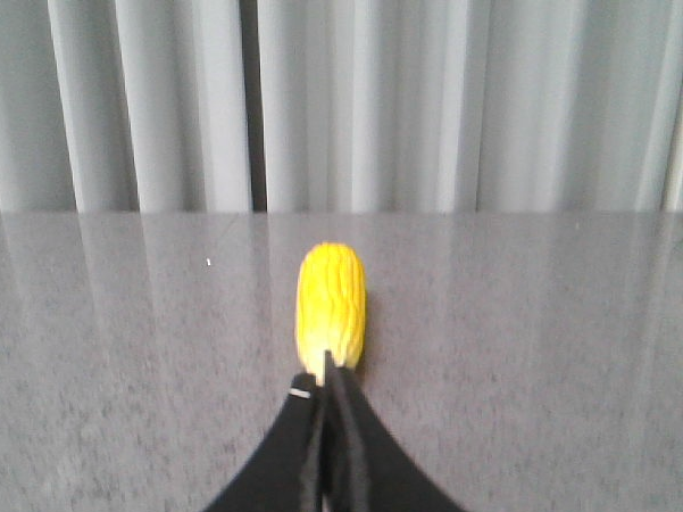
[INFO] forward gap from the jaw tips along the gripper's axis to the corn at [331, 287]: 9.7 inches
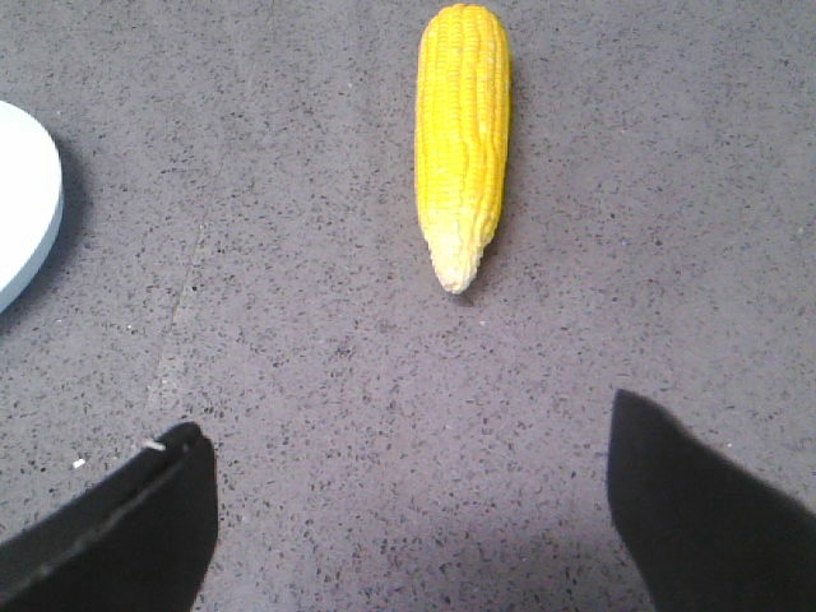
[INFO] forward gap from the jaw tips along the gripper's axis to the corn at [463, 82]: 9.6 inches
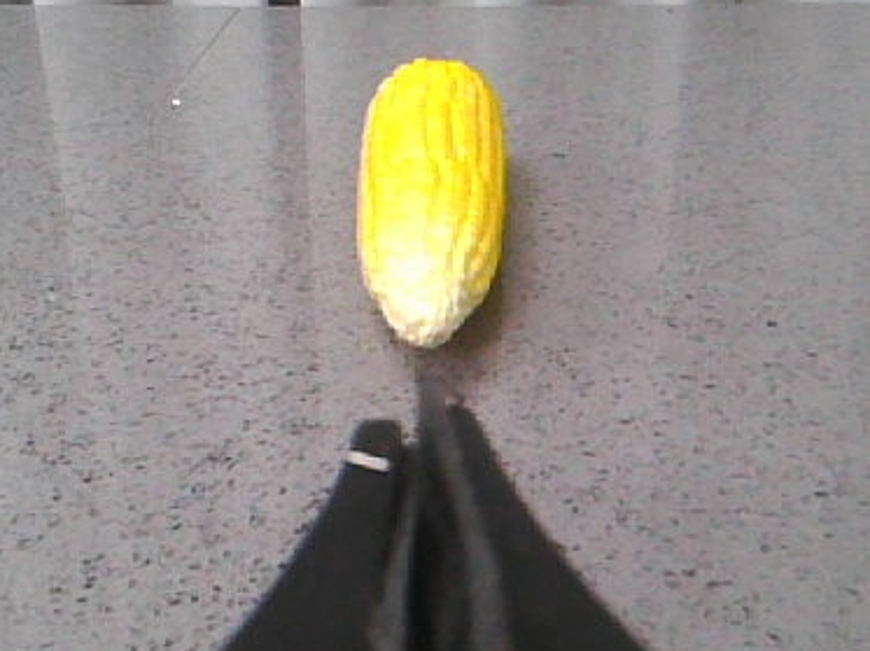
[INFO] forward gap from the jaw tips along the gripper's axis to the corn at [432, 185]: 8.7 inches
